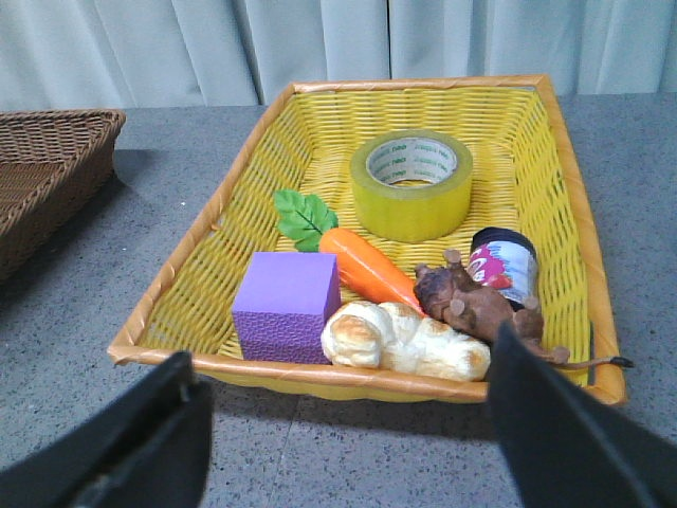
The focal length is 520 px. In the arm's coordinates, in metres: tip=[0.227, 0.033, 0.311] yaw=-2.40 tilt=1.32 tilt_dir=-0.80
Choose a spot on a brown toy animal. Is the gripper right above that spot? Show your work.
Brown toy animal: pixel (473, 307)
Where the gripper would land: below the picture
Gap right in the picture ≈ 0.063 m
Gap up in the picture ≈ 0.156 m
Picture right, in the arm's axes = (cos(yaw), sin(yaw)) = (cos(-2.40), sin(-2.40)) = (-0.737, -0.675)
Picture up, in the arm's axes = (-sin(yaw), cos(yaw)) = (0.675, -0.737)
Move = gap right * picture right + gap up * picture up = 0.063 * (-0.737, -0.675) + 0.156 * (0.675, -0.737) = (0.059, -0.157) m
New position = tip + move = (0.227, 0.033) + (0.059, -0.157) = (0.286, -0.124) m
Length of the move = sqrt(0.059^2 + (-0.157)^2) = 0.168 m
Lined up (within 0.02 m)? 0.168 >= 0.02, so no
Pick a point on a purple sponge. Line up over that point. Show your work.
Purple sponge: pixel (288, 296)
Where the gripper would land: below the picture
Gap right in the picture ≈ -0.050 m
Gap up in the picture ≈ 0.175 m
Picture right, in the arm's axes = (cos(yaw), sin(yaw)) = (cos(-2.40), sin(-2.40)) = (-0.737, -0.675)
Picture up, in the arm's axes = (-sin(yaw), cos(yaw)) = (0.675, -0.737)
Move = gap right * picture right + gap up * picture up = -0.050 * (-0.737, -0.675) + 0.175 * (0.675, -0.737) = (0.155, -0.095) m
New position = tip + move = (0.227, 0.033) + (0.155, -0.095) = (0.382, -0.062) m
Length of the move = sqrt(0.155^2 + (-0.095)^2) = 0.182 m
Already lined up (within 0.02 m)? 0.182 >= 0.02, so no
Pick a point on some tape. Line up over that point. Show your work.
Tape: pixel (400, 211)
Where the gripper would land: below the picture
Gap right in the picture ≈ 0.033 m
Gap up in the picture ≈ 0.308 m
Picture right, in the arm's axes = (cos(yaw), sin(yaw)) = (cos(-2.40), sin(-2.40)) = (-0.737, -0.675)
Picture up, in the arm's axes = (-sin(yaw), cos(yaw)) = (0.675, -0.737)
Move = gap right * picture right + gap up * picture up = 0.033 * (-0.737, -0.675) + 0.308 * (0.675, -0.737) = (0.184, -0.249) m
New position = tip + move = (0.227, 0.033) + (0.184, -0.249) = (0.411, -0.216) m
Length of the move = sqrt(0.184^2 + (-0.249)^2) = 0.310 m
Already lined up (within 0.02 m)? 0.310 >= 0.02, so no
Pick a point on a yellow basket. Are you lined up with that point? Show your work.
Yellow basket: pixel (527, 184)
Where the gripper would land: below the picture
Gap right in the picture ≈ 0.152 m
Gap up in the picture ≈ 0.349 m
Picture right, in the arm's axes = (cos(yaw), sin(yaw)) = (cos(-2.40), sin(-2.40)) = (-0.737, -0.675)
Picture up, in the arm's axes = (-sin(yaw), cos(yaw)) = (0.675, -0.737)
Move = gap right * picture right + gap up * picture up = 0.152 * (-0.737, -0.675) + 0.349 * (0.675, -0.737) = (0.124, -0.360) m
New position = tip + move = (0.227, 0.033) + (0.124, -0.360) = (0.351, -0.327) m
Length of the move = sqrt(0.124^2 + (-0.360)^2) = 0.381 m
Lined up (within 0.02 m)? 0.381 >= 0.02, so no
